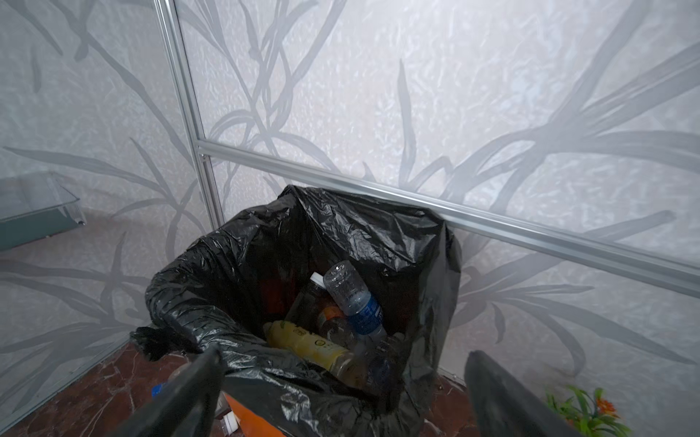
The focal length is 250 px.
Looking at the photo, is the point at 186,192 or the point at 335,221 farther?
the point at 186,192

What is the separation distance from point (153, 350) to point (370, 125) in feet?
1.384

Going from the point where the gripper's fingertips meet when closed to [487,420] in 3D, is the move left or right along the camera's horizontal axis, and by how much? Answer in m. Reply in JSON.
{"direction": "right", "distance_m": 0.049}

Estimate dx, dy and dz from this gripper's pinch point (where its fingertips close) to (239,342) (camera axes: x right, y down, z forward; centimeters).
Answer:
(-8.6, 4.7, 11.6)

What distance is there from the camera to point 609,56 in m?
0.275

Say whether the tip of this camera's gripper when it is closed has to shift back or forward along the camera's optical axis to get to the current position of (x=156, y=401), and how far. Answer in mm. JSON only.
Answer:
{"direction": "back", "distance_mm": 27}

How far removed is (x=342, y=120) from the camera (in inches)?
18.64

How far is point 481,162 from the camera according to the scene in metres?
0.383

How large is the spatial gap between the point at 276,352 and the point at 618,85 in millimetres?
453

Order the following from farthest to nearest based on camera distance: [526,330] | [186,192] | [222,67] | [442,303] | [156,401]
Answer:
1. [186,192]
2. [222,67]
3. [526,330]
4. [442,303]
5. [156,401]

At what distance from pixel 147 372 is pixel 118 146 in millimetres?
491

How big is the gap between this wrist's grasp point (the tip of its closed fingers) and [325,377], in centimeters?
12.6

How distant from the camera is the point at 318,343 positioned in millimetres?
350

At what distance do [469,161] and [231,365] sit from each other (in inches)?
15.84

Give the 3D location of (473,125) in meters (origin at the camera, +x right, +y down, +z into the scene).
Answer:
(0.199, -0.134, 0.368)

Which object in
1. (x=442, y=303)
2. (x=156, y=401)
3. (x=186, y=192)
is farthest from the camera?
(x=186, y=192)

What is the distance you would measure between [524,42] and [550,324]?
1.396 ft

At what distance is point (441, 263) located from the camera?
0.273 metres

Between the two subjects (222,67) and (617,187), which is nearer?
(617,187)

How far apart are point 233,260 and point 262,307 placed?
102mm

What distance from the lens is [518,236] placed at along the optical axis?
0.376 m

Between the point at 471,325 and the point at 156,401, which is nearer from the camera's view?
the point at 156,401

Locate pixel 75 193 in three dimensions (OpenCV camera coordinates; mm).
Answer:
(-570, -55, 526)

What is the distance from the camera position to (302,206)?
0.441m

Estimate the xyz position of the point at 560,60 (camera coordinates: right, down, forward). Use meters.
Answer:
(0.265, -0.181, 0.296)

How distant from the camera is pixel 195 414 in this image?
0.256 feet

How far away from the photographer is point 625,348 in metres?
0.383
